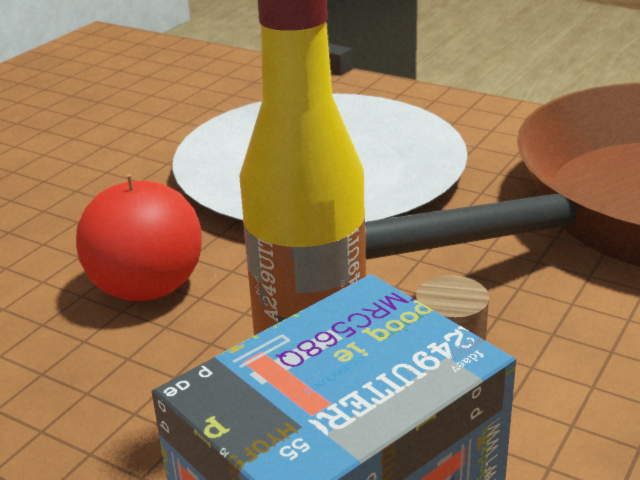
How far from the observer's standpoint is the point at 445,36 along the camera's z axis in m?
2.95

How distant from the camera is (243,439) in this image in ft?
0.88

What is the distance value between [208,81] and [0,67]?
0.23 metres

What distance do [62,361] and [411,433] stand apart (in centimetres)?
33.8

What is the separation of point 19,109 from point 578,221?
529 mm

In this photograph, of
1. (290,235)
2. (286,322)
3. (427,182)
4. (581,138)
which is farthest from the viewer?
(581,138)

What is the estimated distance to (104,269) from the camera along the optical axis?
57.0cm

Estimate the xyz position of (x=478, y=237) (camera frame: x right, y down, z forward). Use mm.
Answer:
(96, -2, 575)

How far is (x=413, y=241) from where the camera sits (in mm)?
547

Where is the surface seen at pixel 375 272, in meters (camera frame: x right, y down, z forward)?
(0.037, 0.022, 0.626)

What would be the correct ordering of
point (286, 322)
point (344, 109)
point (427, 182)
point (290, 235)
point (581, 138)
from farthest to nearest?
point (344, 109), point (581, 138), point (427, 182), point (290, 235), point (286, 322)

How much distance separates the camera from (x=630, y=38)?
2875mm

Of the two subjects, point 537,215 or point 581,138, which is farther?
point 581,138

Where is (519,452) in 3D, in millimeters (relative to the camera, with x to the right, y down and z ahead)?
(102, 108, 481)

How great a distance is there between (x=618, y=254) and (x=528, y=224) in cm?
7.4

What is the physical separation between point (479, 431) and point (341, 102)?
55.9 cm

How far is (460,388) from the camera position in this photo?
284mm

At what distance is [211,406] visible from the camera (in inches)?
11.09

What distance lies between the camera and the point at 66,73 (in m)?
0.95

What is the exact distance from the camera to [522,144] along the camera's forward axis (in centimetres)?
68.1

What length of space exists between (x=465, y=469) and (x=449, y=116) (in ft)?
1.84
